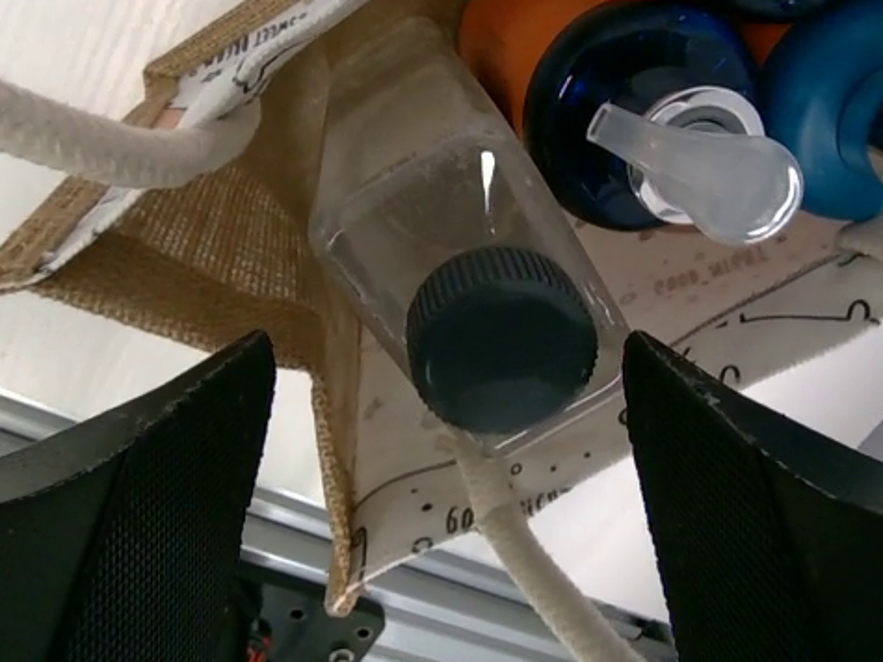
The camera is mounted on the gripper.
The dark cap, the bag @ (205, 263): which is nearer to the fingertips? Answer in a sentence.
When the dark cap and the bag are compared by distance to the fingertips, the closer is the dark cap.
